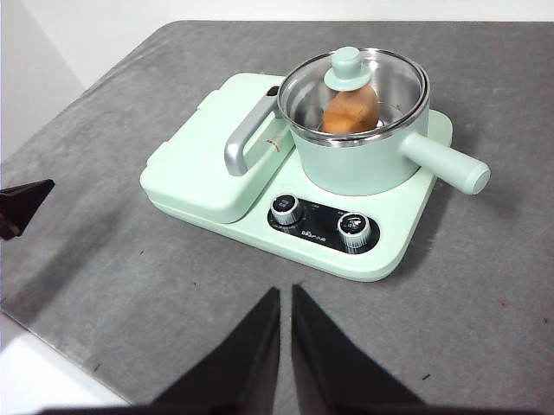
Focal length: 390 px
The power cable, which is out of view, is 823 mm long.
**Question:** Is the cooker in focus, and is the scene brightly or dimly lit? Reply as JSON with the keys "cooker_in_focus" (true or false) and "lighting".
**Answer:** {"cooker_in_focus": true, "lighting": "bright"}

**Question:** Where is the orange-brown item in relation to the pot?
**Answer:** Inside the pot

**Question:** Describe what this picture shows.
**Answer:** A mint-green toy-like cooker with two knobs and a pot holding an orange-brown item sits on a dark grey surface, with dark gripper parts at the edges of the view.

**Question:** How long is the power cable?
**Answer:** 823 mm

**Question:** Could you estimate how far the flat green griddle cover at (208, 151) is from the camera in mm? No need to be exact. Format: JSON
**Answer:** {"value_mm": 517}

